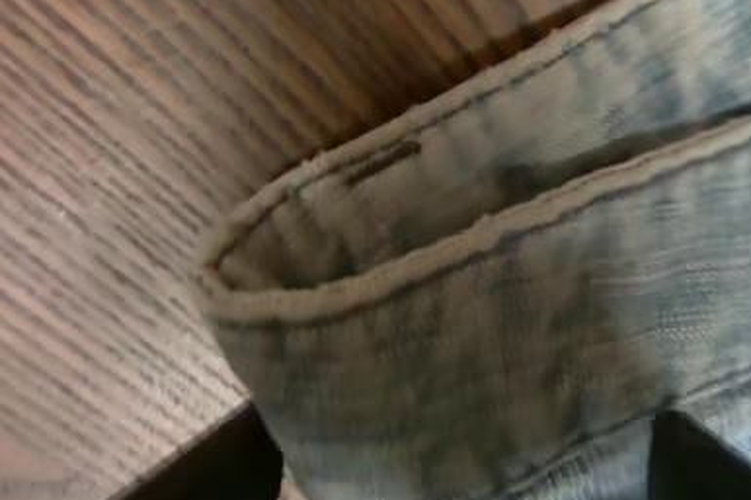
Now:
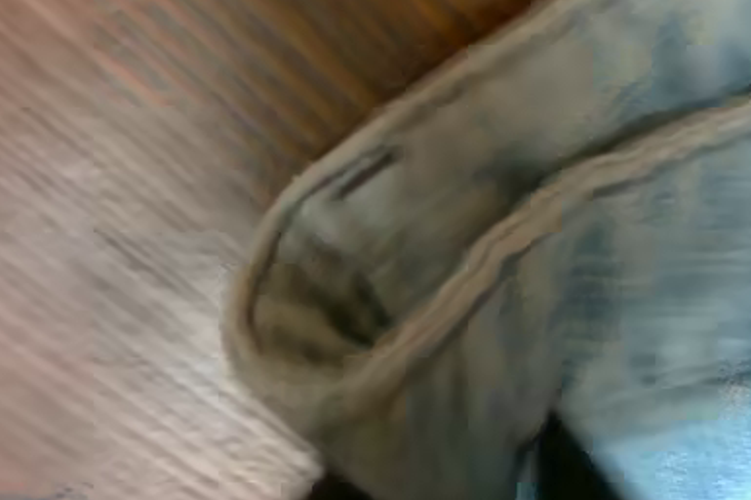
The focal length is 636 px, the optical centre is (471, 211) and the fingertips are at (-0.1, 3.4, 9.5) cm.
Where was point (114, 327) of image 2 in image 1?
[131, 320]
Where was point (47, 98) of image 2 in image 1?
[85, 108]
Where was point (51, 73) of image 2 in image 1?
[90, 85]
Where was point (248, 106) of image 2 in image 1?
[267, 118]
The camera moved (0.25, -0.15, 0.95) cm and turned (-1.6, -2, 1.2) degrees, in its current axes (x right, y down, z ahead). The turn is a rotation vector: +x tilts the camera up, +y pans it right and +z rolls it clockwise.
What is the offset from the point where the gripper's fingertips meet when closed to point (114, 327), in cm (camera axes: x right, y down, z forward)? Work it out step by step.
Same point in image 1: (131, 320)
Lens distortion: small
With the camera's turn undone = (131, 320) rotated by (1.6, 2, -1.2) degrees = (163, 307)
Disparity in x = 163 - 114 = 49 px
Pixels from centre = 163 - 471 = -308 px
Depth = (focal length · move right - pixels from centre · move ahead) / disparity = (636 · 0.25 - (-308) · 0.95) / 49 = (159 - (-292.6)) / 49 = 451.6 / 49 = 9.2 cm
Right of the camera = (x - centre x) · depth / focal length = (114 - 471) · 9.2 / 636 = -5.2 cm
Down from the camera = (y - centre y) · depth / focal length = (327 - 211) · 9.2 / 636 = 1.7 cm
Offset = (right, down, depth) - fingertips = (-5.2, 1.7, 9.2) - (-0.1, 3.4, 9.5) = (-5.1, -1.7, -0.3) cm
If I closed now, would that point be between the fingertips? no
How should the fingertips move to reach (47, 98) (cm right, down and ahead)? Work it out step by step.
Same point in image 1: (85, 108)
Lens distortion: small
With the camera's turn undone = (85, 108) rotated by (1.6, 2, -1.2) degrees = (111, 100)
Disparity in x = 111 - 47 = 64 px
Pixels from centre = 111 - 471 = -360 px
Depth = (focal length · move right - pixels from centre · move ahead) / disparity = (636 · 0.25 - (-360) · 0.95) / 64 = (159 - (-342)) / 64 = 501 / 64 = 7.8 cm
Right of the camera = (x - centre x) · depth / focal length = (47 - 471) · 7.8 / 636 = -5.2 cm
Down from the camera = (y - centre y) · depth / focal length = (98 - 211) · 7.8 / 636 = -1.4 cm
Offset = (right, down, depth) - fingertips = (-5.2, -1.4, 7.8) - (-0.1, 3.4, 9.5) = (-5.1, -4.8, -1.7) cm
If I closed now, would that point be between the fingertips? no
